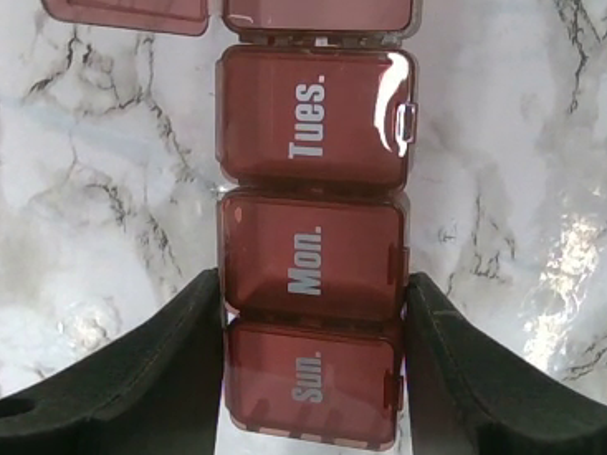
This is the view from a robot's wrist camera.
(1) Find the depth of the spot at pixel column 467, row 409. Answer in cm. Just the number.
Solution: 7.6
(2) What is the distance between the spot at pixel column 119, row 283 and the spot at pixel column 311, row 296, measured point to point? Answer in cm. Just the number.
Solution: 13.4
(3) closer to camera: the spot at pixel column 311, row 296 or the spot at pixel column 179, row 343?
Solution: spot at pixel column 179, row 343
